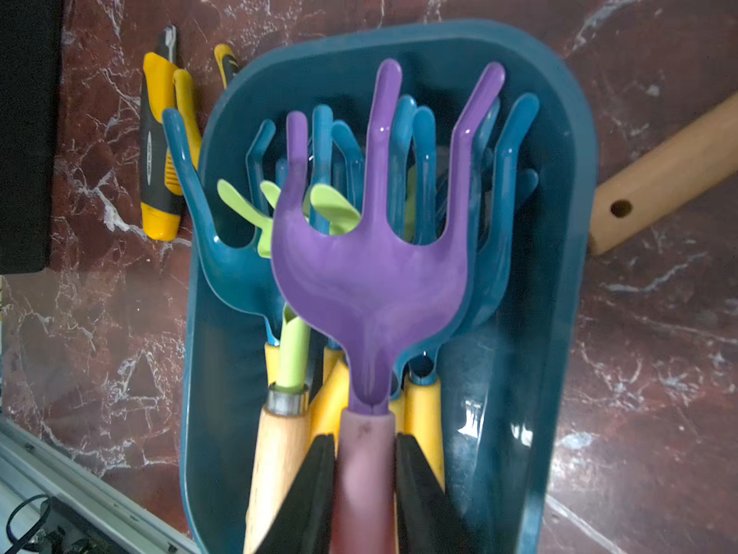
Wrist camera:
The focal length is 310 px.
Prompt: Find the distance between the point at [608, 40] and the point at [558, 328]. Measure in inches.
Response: 5.3 in

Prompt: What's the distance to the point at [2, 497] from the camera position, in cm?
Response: 39.3 cm

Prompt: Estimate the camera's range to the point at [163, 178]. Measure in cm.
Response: 22.9 cm

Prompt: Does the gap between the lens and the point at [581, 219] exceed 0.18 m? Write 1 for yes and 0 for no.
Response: 0

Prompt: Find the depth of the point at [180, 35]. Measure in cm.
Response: 24.3 cm

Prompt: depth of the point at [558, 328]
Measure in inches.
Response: 3.9 in

